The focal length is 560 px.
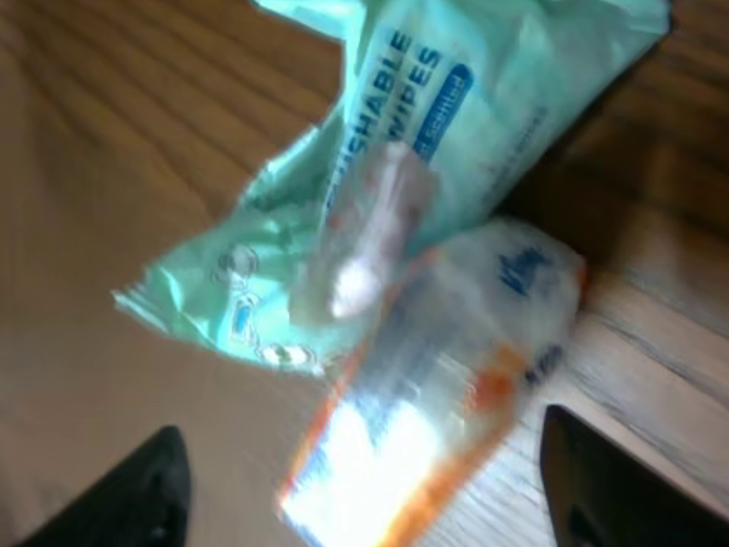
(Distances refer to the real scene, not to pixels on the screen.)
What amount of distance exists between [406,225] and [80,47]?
0.601ft

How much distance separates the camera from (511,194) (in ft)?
0.430

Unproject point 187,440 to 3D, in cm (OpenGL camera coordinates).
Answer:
(-6.7, -6.3, -21.1)

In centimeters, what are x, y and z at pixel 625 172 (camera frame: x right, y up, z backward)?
(5.4, 2.1, -11.8)

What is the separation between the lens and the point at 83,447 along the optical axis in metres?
0.255

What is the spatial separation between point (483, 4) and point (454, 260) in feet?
0.146

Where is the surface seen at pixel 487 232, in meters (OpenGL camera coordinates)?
(0.023, 0.008, -0.108)

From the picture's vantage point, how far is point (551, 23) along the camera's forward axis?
0.098 m

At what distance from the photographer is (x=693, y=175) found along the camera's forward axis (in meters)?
0.111

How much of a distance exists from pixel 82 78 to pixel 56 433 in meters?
0.167

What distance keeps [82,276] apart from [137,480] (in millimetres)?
188

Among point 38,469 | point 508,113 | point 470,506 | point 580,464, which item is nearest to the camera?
point 580,464

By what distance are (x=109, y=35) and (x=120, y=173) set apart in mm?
51

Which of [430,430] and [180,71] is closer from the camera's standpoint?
[430,430]

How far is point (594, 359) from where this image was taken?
126mm

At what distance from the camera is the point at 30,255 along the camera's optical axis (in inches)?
10.21

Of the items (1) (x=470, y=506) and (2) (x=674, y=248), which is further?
(1) (x=470, y=506)

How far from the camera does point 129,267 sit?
217mm

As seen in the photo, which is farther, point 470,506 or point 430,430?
point 470,506

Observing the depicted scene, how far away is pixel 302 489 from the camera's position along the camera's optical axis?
0.384 feet

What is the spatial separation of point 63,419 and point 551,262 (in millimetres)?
245

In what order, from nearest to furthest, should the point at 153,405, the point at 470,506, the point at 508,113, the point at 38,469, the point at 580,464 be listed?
the point at 580,464 < the point at 508,113 < the point at 470,506 < the point at 153,405 < the point at 38,469

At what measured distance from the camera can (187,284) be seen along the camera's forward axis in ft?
0.403
